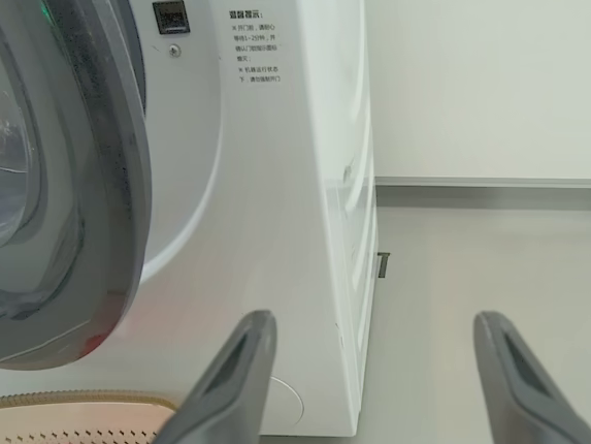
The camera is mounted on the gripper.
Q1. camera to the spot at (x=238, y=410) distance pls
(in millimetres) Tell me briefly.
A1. Somewhere near 80 millimeters.

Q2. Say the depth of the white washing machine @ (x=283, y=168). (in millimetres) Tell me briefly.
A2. Looks like 377 millimeters.

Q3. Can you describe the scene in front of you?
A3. A white front-loading washing machine stands on a pale grey floor with its round door open, and dark Chinese text is printed on its front. Part of a light-coloured basket with small holes shows at the bottom left, and my two grey gripper fingers reach in from the bottom. A plain, pale wall is in the background.

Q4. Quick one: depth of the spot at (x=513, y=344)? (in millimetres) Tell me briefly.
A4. Looks like 87 millimeters.

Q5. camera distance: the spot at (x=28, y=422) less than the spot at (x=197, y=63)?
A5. no

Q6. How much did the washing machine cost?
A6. I can't tell its price from what I see.

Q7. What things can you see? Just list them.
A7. Washing machine, basket, floor, wall, my gripper fingers

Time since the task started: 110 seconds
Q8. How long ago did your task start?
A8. 110 seconds ago

